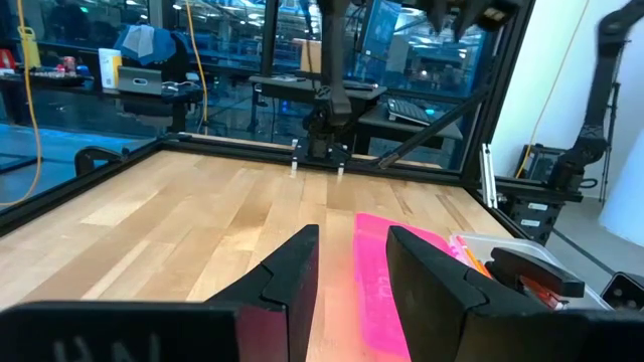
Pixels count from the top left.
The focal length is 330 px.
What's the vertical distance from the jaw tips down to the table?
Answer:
The drop is 19.2 cm.
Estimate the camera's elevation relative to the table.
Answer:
The camera is at 24.8 cm.
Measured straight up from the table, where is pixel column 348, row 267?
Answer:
Its height is 0.0 cm.
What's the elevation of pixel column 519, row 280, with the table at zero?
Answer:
It's 3.1 cm up.
